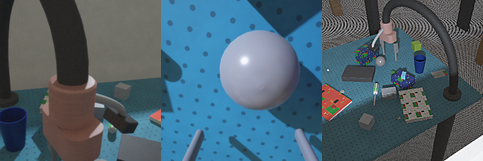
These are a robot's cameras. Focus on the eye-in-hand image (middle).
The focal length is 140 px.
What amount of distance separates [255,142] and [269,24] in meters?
0.14

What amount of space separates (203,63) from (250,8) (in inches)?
2.74

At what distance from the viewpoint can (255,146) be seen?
178mm

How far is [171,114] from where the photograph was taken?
0.17 m

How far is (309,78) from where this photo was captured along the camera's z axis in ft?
0.46

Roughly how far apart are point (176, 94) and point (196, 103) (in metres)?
0.02

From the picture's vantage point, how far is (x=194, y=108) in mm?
162

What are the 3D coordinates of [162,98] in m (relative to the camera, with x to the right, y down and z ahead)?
(-0.092, 0.021, 0.160)

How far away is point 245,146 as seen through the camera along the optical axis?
0.18 metres

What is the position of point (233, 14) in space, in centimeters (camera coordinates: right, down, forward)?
(-0.7, -5.9, 12.1)

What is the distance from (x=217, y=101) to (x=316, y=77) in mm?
109

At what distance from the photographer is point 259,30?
0.409 feet

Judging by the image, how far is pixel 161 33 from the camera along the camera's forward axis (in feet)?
0.43

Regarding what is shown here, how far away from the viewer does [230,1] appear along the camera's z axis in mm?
118

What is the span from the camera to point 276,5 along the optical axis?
0.12 metres

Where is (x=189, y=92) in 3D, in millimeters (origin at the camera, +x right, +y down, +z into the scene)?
(-58, 13, 154)
